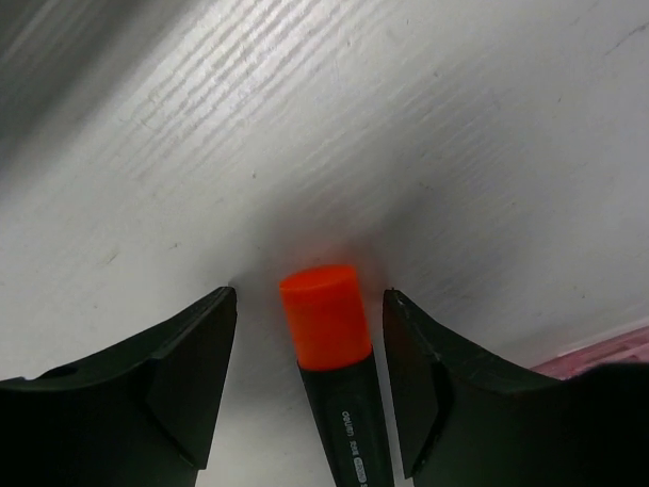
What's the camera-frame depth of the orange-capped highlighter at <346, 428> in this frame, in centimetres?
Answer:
15.6
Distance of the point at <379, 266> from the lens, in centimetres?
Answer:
14.9
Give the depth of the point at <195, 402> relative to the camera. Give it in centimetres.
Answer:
10.3
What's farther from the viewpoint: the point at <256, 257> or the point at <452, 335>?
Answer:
point at <256, 257>
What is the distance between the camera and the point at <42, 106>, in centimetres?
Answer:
13.4
